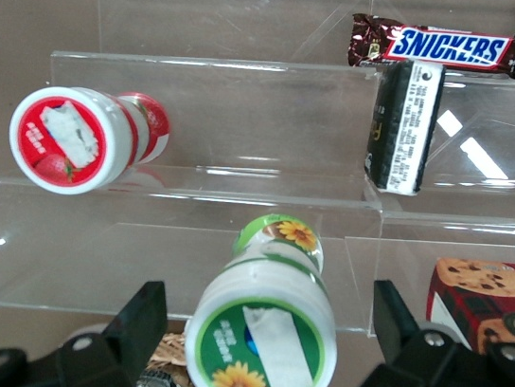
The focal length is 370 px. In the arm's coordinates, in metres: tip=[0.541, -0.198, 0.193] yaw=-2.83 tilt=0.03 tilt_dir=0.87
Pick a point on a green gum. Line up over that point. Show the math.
Green gum: at (266, 318)
Where the gripper would land: (271, 286)
Error right in the picture: about 0.001 m
Error up in the picture: about 0.004 m
Picture right, in the arm's axes = (cos(yaw), sin(yaw)) = (cos(-2.83), sin(-2.83)) = (-0.952, -0.307)
Picture up, in the arm's axes = (-sin(yaw), cos(yaw)) = (0.307, -0.952)
Move = error right * picture right + error up * picture up = 0.001 * (-0.952, -0.307) + 0.004 * (0.307, -0.952) = (0.000, -0.004) m
Target = tip + move = (0.541, -0.198) + (0.000, -0.004) = (0.541, -0.202) m
Distance to move = sqrt(0.000^2 + (-0.004)^2) = 0.004 m
Lined up to begin with (within 0.02 m)? 0.004 < 0.02, so yes
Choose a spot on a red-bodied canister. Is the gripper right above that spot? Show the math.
Red-bodied canister: at (82, 137)
Where the gripper would land: (271, 286)
Error right in the picture: about -0.094 m
Error up in the picture: about 0.063 m
Picture right, in the arm's axes = (cos(yaw), sin(yaw)) = (cos(-2.83), sin(-2.83)) = (-0.952, -0.307)
Picture up, in the arm's axes = (-sin(yaw), cos(yaw)) = (0.307, -0.952)
Move = error right * picture right + error up * picture up = -0.094 * (-0.952, -0.307) + 0.063 * (0.307, -0.952) = (0.109, -0.031) m
Target = tip + move = (0.541, -0.198) + (0.109, -0.031) = (0.650, -0.229) m
Distance to move = sqrt(0.109^2 + (-0.031)^2) = 0.113 m
Lined up (within 0.02 m)? 0.113 >= 0.02, so no
